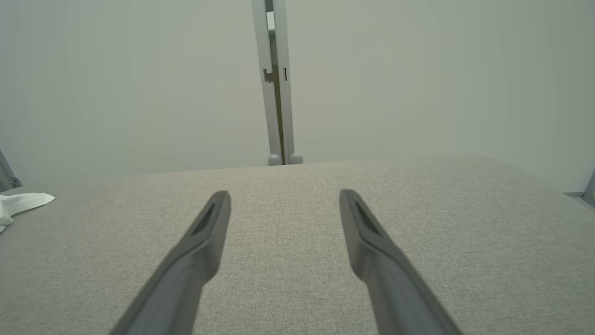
Could you estimate how far the spot at pixel (572, 180) is from the camera?
Options: 92.8cm | 196.6cm
92.8cm
Work out how far the spot at pixel (249, 308) is from the camera's viewpoint.
Options: 5.2cm | 8.7cm | 14.5cm | 24.3cm
24.3cm
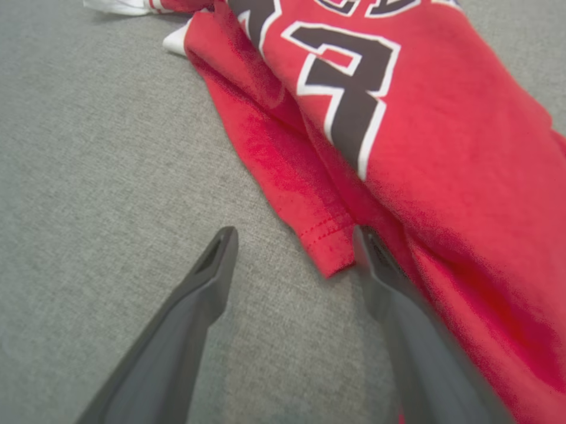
Could you estimate how far the spot at pixel (363, 237) is from the camera?
Options: 4.1cm | 6.3cm | 9.8cm | 2.7cm
9.8cm
Work out how far the spot at pixel (414, 198) is from the camera's viewpoint.
Options: 1.7cm | 7.6cm | 3.6cm | 16.0cm
7.6cm
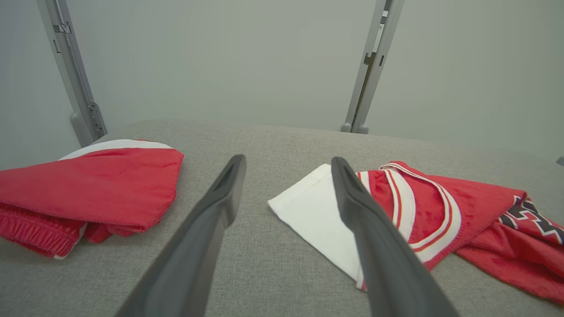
Could you estimate how far the spot at pixel (110, 117) is from the camera?
Options: 83.2cm | 50.2cm
83.2cm
Work out how far the spot at pixel (301, 274) is from the camera's viewpoint.
Options: 13.6cm | 9.3cm | 19.8cm | 6.4cm
19.8cm
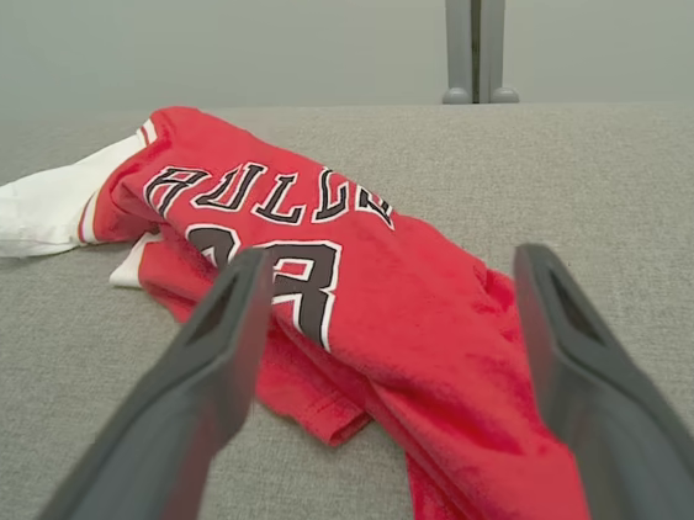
Could you estimate how far the spot at pixel (538, 215) is from the camera?
Options: 35.1cm | 22.4cm | 14.3cm | 54.9cm
35.1cm
Work out how far the spot at pixel (523, 70) is from the camera's viewpoint.
Options: 83.3cm | 55.0cm | 126.2cm | 191.0cm
83.3cm
